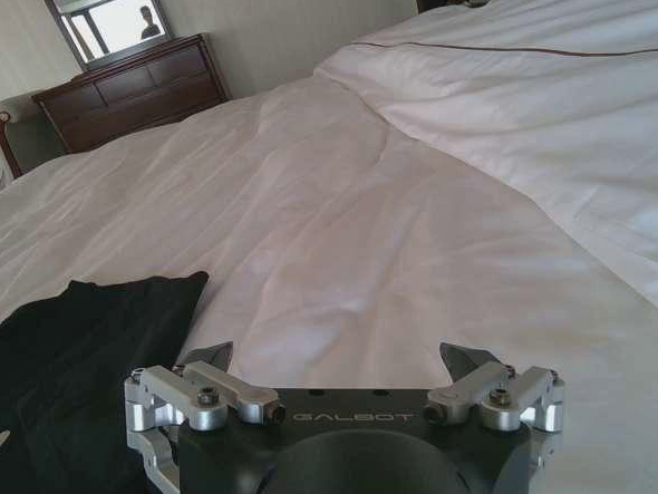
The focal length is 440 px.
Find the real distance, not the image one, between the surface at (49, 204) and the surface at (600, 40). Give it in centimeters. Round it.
103cm
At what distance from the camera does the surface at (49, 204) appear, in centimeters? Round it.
95cm
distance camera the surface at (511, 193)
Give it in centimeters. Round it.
43cm
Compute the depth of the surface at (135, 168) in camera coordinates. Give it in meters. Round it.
1.02m
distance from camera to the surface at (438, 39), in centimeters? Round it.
79cm
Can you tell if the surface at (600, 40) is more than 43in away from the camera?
no
